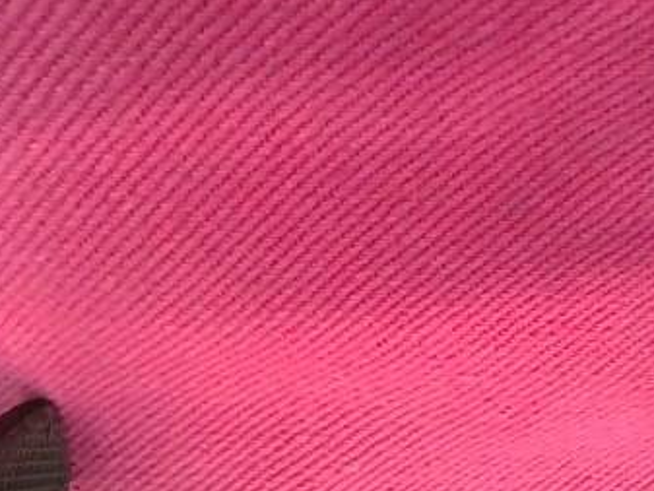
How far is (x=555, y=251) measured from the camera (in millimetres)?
80

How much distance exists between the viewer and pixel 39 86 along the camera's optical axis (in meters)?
0.077

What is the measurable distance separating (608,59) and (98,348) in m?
0.063

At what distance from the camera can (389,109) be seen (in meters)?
0.075

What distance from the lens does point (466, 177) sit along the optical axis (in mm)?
78

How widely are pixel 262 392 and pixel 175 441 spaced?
0.013 m

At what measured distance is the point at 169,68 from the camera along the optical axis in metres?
0.075

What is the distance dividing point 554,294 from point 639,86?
0.079 ft

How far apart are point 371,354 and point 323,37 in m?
0.036

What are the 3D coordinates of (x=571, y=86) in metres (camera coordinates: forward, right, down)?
(0.074, 0.025, -0.016)

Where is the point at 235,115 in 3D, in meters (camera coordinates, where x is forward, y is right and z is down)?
(0.076, -0.009, -0.013)

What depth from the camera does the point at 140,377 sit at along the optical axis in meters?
0.091

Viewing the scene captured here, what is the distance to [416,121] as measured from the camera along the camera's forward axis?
0.075m

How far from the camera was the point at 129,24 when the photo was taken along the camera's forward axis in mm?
74

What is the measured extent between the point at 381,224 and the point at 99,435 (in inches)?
1.69

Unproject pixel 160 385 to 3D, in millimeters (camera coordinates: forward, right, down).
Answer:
(91, -19, 16)

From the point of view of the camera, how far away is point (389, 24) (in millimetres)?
72

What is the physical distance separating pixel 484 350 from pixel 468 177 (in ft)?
0.068
